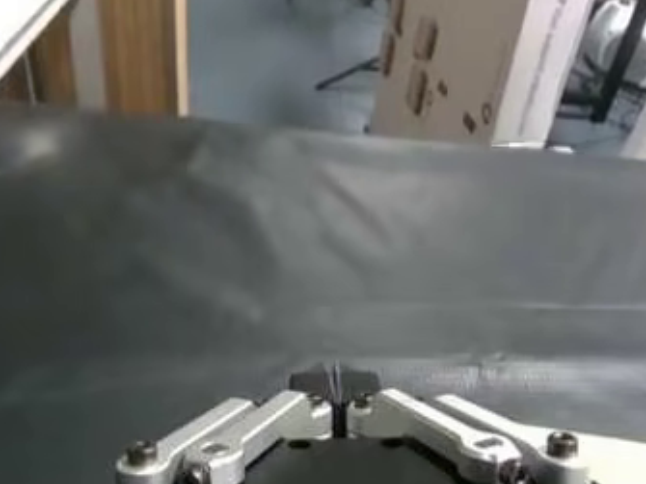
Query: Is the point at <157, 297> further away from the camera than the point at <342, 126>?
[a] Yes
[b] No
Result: [b]
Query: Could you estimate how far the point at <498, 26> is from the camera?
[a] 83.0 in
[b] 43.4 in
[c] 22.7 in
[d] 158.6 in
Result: [b]
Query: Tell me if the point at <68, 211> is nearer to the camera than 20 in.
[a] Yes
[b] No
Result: [a]
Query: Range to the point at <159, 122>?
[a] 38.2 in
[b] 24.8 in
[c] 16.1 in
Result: [c]
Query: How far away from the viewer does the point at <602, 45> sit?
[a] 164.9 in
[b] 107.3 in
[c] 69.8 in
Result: [b]
